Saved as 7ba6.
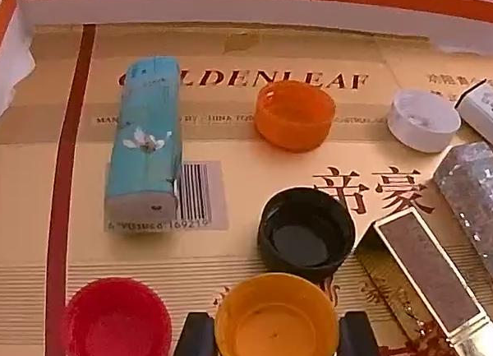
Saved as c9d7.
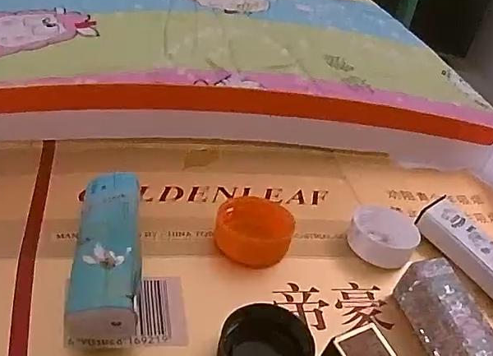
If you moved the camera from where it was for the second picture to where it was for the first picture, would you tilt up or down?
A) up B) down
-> B
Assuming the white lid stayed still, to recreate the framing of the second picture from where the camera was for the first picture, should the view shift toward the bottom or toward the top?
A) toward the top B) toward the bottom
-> A
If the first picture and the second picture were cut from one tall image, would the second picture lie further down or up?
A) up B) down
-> A
